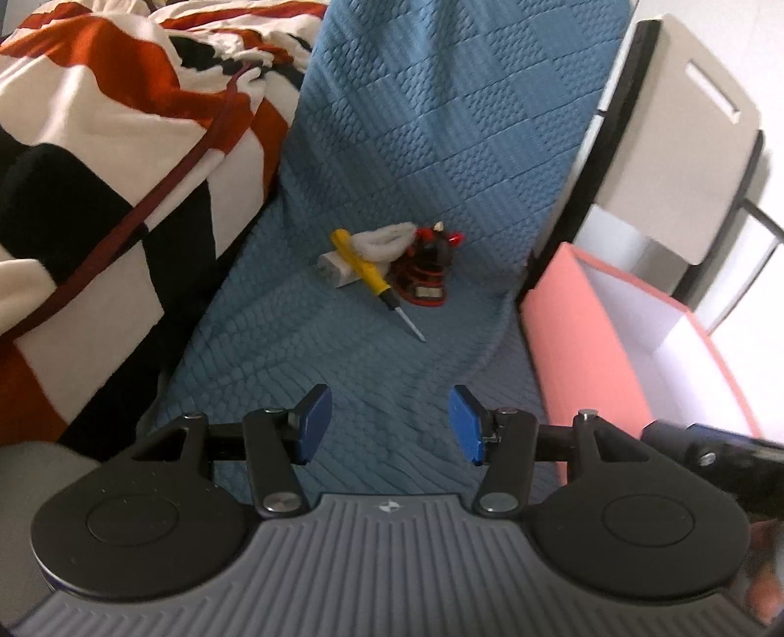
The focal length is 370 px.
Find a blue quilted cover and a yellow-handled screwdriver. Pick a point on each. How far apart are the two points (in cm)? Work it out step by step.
Blue quilted cover: pixel (450, 111), depth ≈ 40.6 cm
Yellow-handled screwdriver: pixel (341, 239), depth ≈ 43.6 cm
Difference in the image plane ≈ 20.9 cm
Depth difference = 43.6 − 40.6 = 3.0 cm
Straight-line distance = √(difference in the image plane² + depth difference²) = √(20.9² + 3.0²) = 21.1 cm
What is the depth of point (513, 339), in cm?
47.9
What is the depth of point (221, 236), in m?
0.347
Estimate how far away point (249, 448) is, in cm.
7.9
